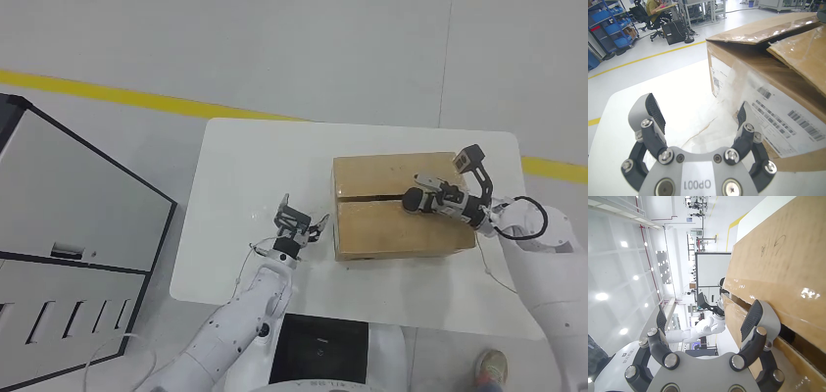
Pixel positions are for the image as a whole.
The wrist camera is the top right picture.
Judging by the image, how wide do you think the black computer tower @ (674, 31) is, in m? 0.51
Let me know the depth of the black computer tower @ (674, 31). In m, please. 2.12
